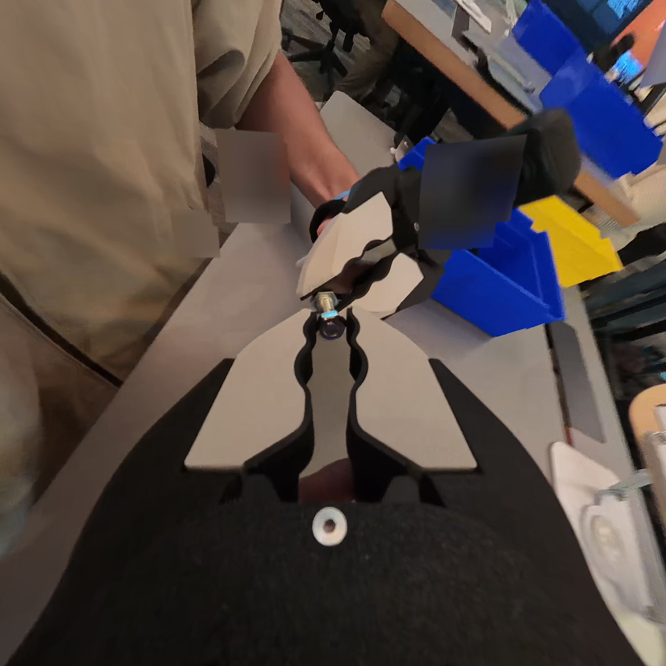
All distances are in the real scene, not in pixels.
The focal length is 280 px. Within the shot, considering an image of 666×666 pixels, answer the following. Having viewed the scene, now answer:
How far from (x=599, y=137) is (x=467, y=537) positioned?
1034 mm

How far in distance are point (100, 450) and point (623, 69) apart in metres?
4.401

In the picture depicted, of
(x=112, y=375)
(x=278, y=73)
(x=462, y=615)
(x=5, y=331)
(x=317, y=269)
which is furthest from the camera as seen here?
(x=278, y=73)

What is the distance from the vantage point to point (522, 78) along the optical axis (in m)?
0.637

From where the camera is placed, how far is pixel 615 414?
54.6 centimetres

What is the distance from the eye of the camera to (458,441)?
68 millimetres

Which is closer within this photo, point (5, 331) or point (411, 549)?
point (411, 549)

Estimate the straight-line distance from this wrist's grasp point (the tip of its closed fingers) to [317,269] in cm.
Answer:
2.9

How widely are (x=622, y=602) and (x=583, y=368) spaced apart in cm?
37.5

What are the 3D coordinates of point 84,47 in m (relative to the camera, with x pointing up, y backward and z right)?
(0.172, -0.169, -0.150)

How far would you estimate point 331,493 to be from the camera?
0.239 m

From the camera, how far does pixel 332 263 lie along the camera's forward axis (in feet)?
0.508

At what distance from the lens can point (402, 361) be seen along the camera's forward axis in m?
0.094

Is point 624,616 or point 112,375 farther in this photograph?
point 624,616

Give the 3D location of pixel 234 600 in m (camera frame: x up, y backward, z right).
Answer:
(-0.039, -0.041, -0.015)

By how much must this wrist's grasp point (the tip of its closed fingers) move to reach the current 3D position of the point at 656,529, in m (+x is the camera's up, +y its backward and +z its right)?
(-0.862, -1.067, 1.402)

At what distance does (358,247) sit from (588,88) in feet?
2.842

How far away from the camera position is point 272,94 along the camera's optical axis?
12.75 inches

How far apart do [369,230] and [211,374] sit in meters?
0.132

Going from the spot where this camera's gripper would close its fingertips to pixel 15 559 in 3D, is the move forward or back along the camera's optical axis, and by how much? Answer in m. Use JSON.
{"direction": "forward", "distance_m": 0.026}

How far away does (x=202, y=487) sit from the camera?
5.9 centimetres

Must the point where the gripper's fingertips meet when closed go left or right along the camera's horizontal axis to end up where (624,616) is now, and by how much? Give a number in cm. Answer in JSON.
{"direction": "right", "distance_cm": 36.0}

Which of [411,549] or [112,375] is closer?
[411,549]

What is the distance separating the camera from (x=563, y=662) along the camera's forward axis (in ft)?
0.119

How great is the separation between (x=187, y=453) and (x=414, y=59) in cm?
97.5

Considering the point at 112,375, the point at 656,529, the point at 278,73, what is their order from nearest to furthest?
the point at 112,375 < the point at 278,73 < the point at 656,529

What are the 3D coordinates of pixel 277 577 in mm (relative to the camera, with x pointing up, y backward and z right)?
(-38, -43, -9)
